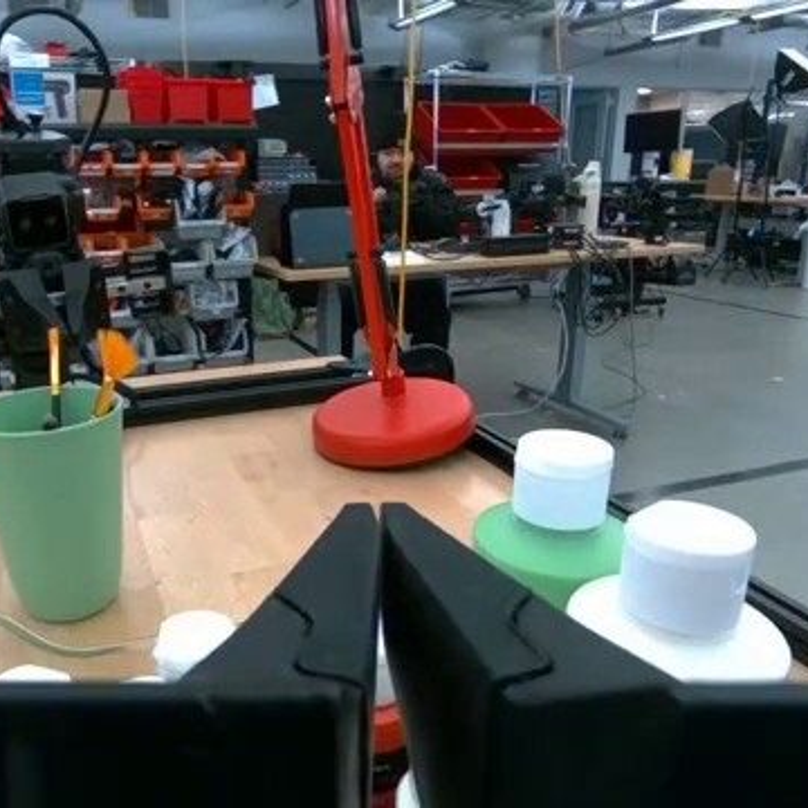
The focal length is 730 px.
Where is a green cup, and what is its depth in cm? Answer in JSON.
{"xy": [52, 472], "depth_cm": 38.2}
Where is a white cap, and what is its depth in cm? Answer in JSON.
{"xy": [690, 548], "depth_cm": 16.0}
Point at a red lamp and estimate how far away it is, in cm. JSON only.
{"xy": [396, 423], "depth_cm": 62.8}
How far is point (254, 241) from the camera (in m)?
2.317
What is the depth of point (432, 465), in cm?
61.7
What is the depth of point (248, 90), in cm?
219.7
